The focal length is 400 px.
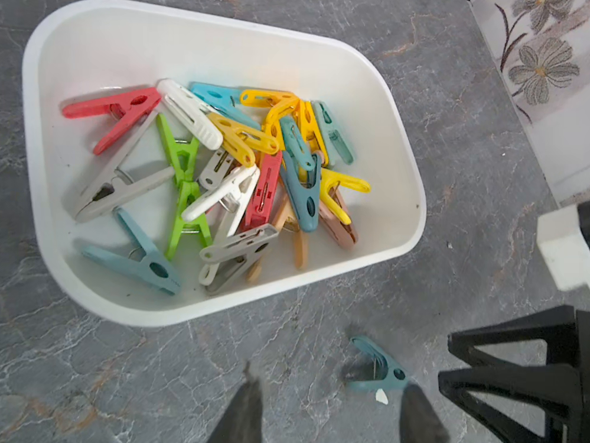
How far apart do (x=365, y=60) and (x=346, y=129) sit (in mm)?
58

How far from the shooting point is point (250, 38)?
0.260m

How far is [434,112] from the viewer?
1.506 ft

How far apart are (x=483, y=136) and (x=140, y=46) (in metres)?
0.433

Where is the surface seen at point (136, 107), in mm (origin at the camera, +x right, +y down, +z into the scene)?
(-99, -68, 253)

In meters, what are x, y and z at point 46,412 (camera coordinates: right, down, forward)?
(-0.116, 0.082, 0.208)

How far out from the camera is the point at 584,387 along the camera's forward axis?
0.194 metres

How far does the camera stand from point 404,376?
30.8cm

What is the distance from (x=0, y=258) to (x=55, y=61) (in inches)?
3.80

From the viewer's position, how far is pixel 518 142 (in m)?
0.550

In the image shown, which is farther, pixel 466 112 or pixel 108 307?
pixel 466 112

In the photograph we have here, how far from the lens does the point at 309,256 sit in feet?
0.988

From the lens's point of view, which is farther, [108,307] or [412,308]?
[412,308]

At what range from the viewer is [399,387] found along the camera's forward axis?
0.304m

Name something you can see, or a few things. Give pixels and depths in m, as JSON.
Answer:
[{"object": "storage box", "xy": [40, 68], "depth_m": 0.188}]

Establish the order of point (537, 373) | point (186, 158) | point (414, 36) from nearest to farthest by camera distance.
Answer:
1. point (537, 373)
2. point (186, 158)
3. point (414, 36)

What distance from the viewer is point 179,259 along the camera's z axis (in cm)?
25.5

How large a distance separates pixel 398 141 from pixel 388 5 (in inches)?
10.37
